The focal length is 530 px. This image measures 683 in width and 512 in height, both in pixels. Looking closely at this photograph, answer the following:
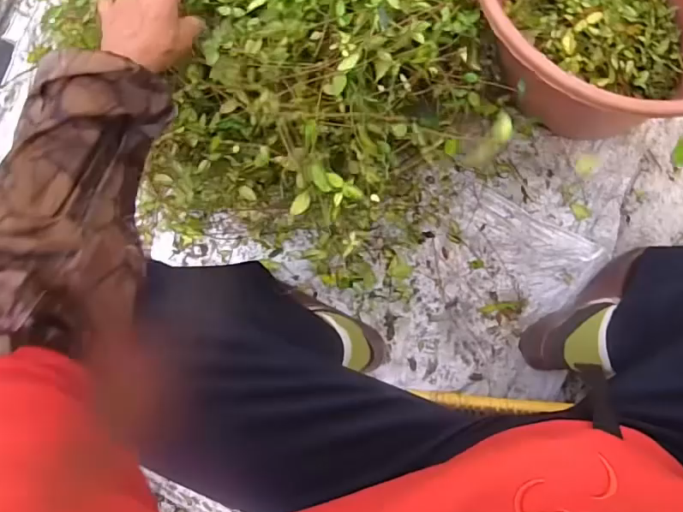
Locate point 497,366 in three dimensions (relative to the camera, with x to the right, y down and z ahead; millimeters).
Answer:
(199, 144, 649)

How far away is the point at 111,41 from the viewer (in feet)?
1.169

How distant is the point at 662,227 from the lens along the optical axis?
58.8cm

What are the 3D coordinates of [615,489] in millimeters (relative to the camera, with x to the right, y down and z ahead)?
(155, 140, 257)

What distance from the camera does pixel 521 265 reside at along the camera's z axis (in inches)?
24.98

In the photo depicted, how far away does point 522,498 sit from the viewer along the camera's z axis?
256 mm

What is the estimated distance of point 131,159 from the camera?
35.4cm

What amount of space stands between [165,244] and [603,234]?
2.001 ft

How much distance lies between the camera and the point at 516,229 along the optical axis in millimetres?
628

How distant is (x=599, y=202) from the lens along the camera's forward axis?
60.3 cm

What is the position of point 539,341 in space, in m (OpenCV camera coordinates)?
(0.220, 0.099, 0.558)

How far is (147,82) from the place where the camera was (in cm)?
31.6

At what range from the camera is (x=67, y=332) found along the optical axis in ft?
0.828
